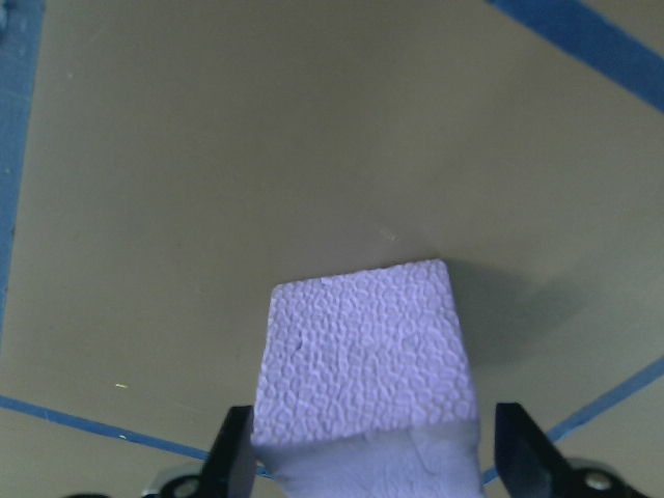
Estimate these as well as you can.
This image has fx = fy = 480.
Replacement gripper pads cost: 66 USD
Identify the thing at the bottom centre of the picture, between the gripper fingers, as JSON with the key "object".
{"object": "pale purple block with a bumpy textured surface"}

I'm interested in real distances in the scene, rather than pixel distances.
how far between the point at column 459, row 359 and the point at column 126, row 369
roughly 14 cm

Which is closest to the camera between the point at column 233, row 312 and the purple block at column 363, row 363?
the purple block at column 363, row 363

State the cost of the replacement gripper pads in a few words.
66 USD

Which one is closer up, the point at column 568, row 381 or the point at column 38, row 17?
the point at column 38, row 17

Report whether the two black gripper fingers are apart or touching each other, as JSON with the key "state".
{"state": "apart"}

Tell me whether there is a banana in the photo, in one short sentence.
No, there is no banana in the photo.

